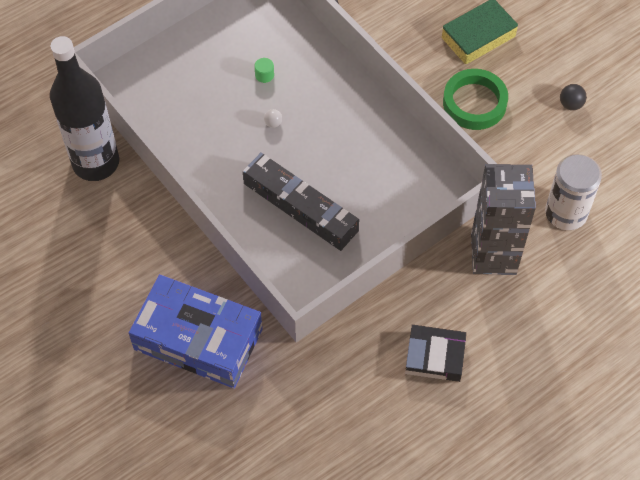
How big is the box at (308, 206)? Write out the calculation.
Physical span ~ 19.7 cm
Edges: (248, 165), (352, 236)
Span in pixels = sqrt((352 - 248)**2 + (236 - 165)**2) = 126 px
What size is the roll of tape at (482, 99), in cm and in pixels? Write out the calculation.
Physical span ~ 10.3 cm
Edges: (443, 99), (507, 99)
Span in pixels = 507 - 443 = 64 px
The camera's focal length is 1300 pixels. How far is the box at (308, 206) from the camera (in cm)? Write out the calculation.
Depth = focal length * physical span / span in pixels = 1300 * 19.7 / 126 = 203.3 cm
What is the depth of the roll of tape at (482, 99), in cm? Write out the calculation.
Depth = focal length * physical span / span in pixels = 1300 * 10.3 / 64 = 209.2 cm
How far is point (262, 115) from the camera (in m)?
2.10
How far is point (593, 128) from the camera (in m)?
2.08
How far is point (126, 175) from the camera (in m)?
2.04
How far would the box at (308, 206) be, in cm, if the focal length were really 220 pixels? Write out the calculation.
Depth = focal length * physical span / span in pixels = 220 * 19.7 / 126 = 34.4 cm
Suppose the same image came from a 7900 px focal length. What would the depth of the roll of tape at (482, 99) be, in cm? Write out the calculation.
Depth = focal length * physical span / span in pixels = 7900 * 10.3 / 64 = 1271.4 cm
